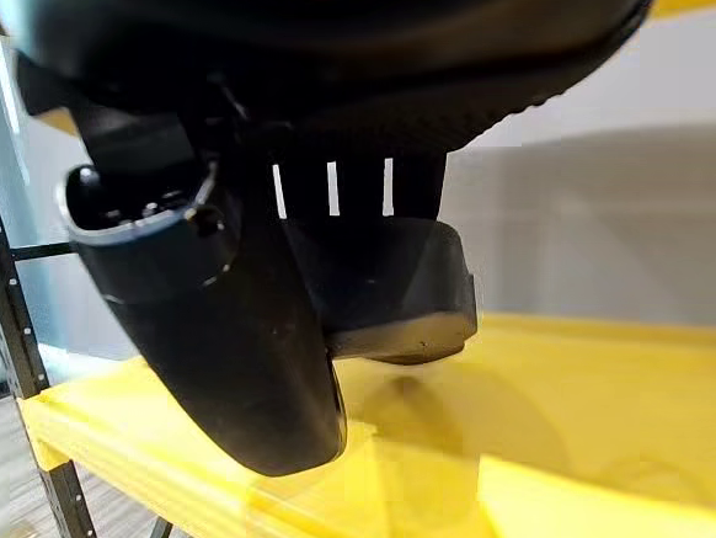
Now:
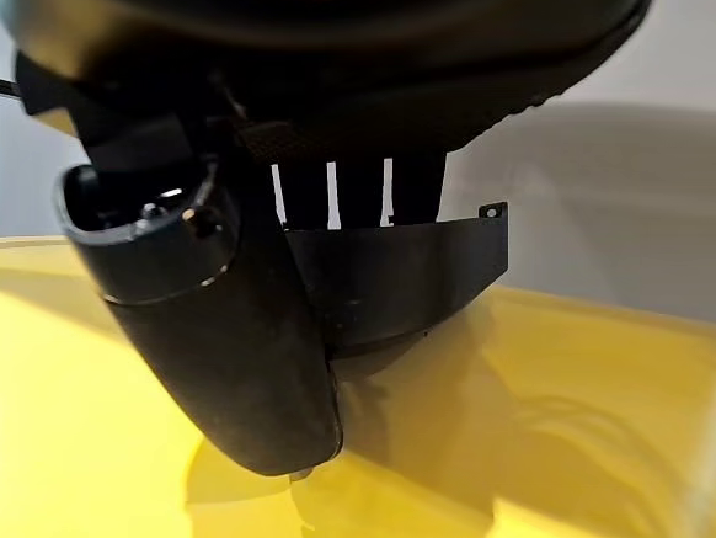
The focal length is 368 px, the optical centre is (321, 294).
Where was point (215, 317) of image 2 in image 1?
on the gripper
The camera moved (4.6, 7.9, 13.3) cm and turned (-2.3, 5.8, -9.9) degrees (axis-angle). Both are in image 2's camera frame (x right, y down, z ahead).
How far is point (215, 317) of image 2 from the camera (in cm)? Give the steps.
Same point in image 1: it moves with the camera, so can't triangulate
Depth by eye: about 6.5 cm
